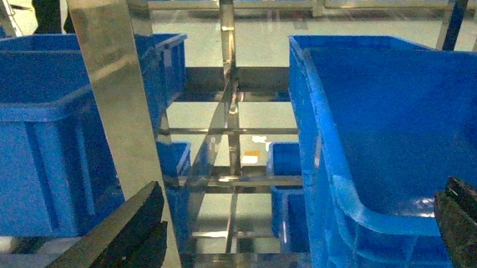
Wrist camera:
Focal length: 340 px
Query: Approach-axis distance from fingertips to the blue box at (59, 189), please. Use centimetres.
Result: approximately 20.9 cm
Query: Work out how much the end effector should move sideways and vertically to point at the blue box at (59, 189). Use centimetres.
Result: left by 24.5 cm; down by 20.0 cm
